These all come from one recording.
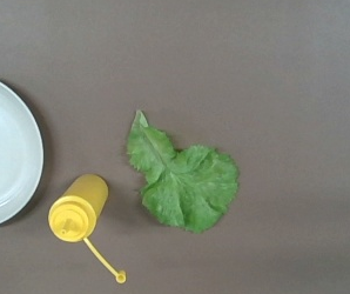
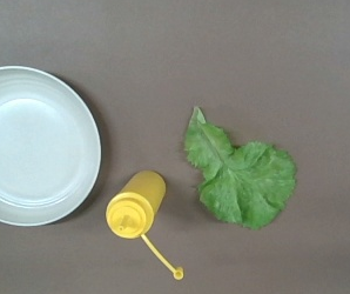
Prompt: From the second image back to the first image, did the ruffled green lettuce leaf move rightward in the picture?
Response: No.

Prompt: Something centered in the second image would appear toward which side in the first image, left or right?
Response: Left.

